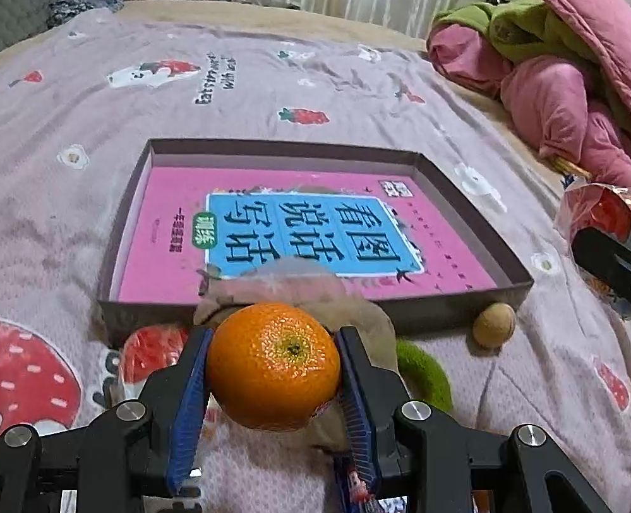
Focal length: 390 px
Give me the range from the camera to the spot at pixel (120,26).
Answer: About 75.5 cm from the camera.
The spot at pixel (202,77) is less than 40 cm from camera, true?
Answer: no
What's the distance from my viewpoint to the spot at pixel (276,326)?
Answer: It's 10.3 cm away.
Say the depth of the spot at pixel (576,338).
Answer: Its depth is about 28.0 cm.
